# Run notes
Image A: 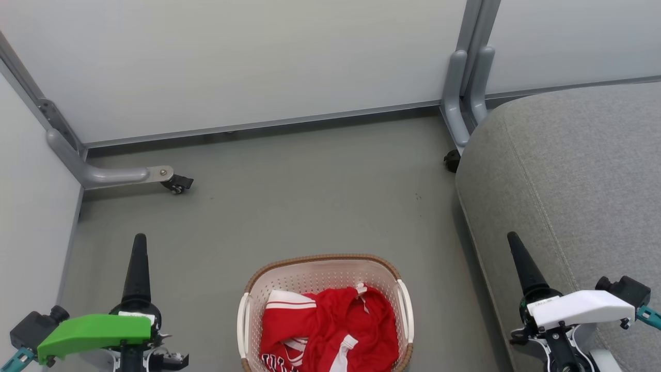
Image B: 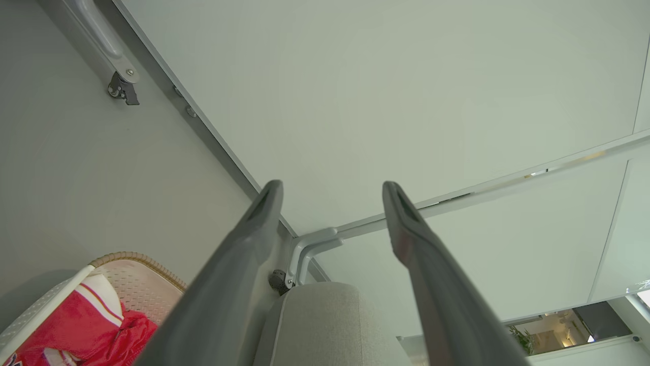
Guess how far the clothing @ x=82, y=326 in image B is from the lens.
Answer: About 322mm.
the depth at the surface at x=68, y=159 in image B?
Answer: The camera is 437mm from the surface at x=68, y=159 in image B.
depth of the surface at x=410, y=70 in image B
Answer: Roughly 619mm.
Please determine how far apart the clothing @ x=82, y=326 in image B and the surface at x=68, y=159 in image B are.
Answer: approx 296mm
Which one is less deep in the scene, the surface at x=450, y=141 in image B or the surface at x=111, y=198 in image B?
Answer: The surface at x=111, y=198 in image B, it seems.
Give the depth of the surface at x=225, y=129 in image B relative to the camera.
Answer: It's about 733mm away.
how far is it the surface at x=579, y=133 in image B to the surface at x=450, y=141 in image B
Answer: 372mm or so.
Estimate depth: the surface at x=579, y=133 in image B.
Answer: Somewhere near 690mm.
